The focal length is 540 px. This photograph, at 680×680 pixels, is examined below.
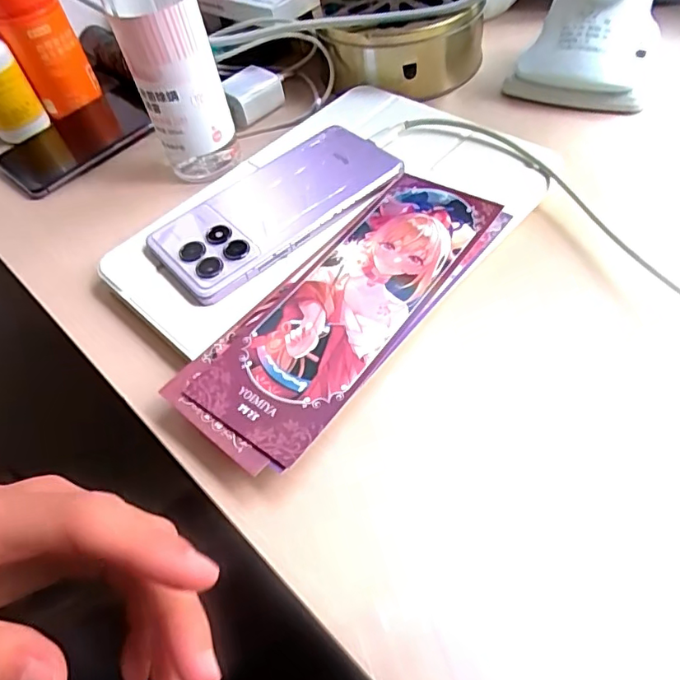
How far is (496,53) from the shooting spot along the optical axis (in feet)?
1.45

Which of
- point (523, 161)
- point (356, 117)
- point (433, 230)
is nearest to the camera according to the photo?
point (433, 230)

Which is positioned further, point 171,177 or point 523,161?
point 171,177

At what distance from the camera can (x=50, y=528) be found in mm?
171

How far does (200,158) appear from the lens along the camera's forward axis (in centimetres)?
38.9

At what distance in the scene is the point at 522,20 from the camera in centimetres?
47.8

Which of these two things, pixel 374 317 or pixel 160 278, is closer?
pixel 374 317

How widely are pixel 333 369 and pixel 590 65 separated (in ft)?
0.96

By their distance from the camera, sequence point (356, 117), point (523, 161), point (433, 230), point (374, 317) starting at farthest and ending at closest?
point (356, 117) → point (523, 161) → point (433, 230) → point (374, 317)

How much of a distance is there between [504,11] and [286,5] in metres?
0.21

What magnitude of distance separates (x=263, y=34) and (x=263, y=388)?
0.28 meters

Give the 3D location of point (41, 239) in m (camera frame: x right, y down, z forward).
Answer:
(-0.216, -0.073, 0.384)

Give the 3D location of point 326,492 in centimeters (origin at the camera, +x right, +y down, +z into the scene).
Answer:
(-0.6, 7.0, 25.0)

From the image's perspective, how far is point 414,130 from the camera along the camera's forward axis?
36.3 cm

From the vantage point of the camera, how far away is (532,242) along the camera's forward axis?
0.33 meters

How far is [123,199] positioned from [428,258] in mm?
241

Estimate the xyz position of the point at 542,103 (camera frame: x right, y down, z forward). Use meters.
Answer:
(0.150, -0.176, 0.393)

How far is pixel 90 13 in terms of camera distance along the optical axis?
1.429 ft

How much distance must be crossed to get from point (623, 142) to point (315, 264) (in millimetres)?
244

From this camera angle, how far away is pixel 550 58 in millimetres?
379

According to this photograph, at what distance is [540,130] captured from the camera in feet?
1.31

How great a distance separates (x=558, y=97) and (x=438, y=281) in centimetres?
20.7

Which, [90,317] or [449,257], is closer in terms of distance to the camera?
[449,257]
